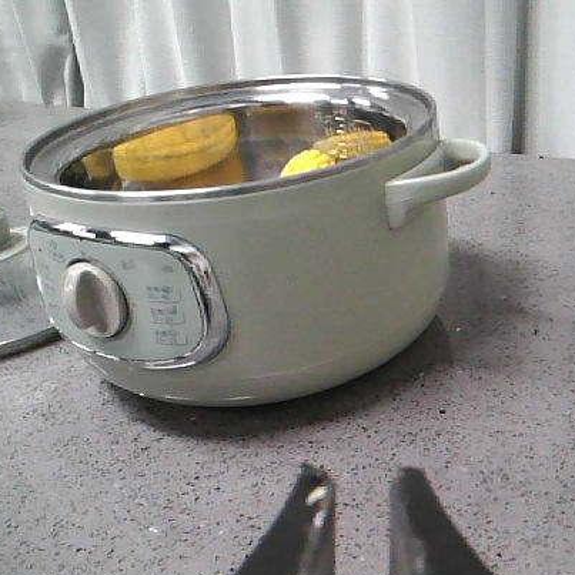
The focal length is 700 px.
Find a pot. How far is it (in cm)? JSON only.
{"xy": [214, 278], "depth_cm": 33.0}
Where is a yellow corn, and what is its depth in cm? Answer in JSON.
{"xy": [344, 146], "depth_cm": 47.6}
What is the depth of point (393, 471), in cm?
33.9
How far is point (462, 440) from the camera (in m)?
0.354
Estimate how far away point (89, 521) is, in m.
0.331
